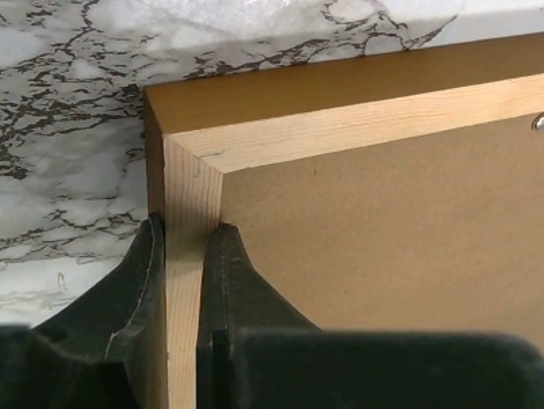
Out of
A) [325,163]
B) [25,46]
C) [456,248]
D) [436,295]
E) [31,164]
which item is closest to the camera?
[25,46]

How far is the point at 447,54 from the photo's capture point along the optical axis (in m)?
0.153

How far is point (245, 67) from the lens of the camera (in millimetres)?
135

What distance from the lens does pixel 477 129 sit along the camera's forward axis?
0.577 feet

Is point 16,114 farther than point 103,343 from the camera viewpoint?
Yes

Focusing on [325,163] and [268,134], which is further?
[325,163]

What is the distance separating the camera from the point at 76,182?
0.139m

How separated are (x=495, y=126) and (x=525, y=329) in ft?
0.675

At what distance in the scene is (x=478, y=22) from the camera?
15.7 centimetres

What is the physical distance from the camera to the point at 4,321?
0.548ft

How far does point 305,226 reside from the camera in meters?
0.174

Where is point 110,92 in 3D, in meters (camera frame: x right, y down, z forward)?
(-0.039, -0.027, 0.124)

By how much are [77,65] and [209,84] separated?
3.2 centimetres

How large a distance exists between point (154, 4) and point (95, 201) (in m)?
0.060

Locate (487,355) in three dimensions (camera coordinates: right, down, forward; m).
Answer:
(0.013, 0.009, 0.035)

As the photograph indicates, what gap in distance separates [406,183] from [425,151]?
0.044 feet

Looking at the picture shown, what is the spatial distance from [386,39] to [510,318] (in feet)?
0.735

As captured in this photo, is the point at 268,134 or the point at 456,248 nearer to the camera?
the point at 268,134

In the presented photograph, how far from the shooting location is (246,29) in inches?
5.00

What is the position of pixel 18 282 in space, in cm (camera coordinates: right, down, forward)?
(-7.8, 2.4, 15.7)

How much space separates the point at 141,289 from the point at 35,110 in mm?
55

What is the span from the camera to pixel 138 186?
0.149 metres

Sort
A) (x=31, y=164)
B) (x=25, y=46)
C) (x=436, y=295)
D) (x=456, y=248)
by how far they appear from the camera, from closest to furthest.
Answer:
(x=25, y=46) → (x=31, y=164) → (x=456, y=248) → (x=436, y=295)
